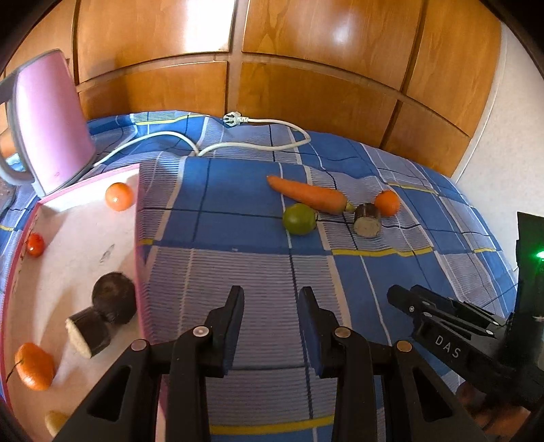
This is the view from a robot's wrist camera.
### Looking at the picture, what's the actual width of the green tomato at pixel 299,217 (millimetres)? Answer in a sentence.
To fit around the green tomato at pixel 299,217, the fingers should spread 35 millimetres.

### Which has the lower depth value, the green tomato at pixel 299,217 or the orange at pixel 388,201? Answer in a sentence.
Of the green tomato at pixel 299,217 and the orange at pixel 388,201, the camera is closer to the green tomato.

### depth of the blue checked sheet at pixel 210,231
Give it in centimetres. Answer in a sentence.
The blue checked sheet at pixel 210,231 is at a depth of 20.6 centimetres.

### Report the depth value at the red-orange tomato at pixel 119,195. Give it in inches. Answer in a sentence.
The red-orange tomato at pixel 119,195 has a depth from the camera of 7.2 inches.

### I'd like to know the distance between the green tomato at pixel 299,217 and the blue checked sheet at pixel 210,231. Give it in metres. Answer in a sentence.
Measured in 3D, the distance from the green tomato at pixel 299,217 to the blue checked sheet at pixel 210,231 is 0.090 metres.

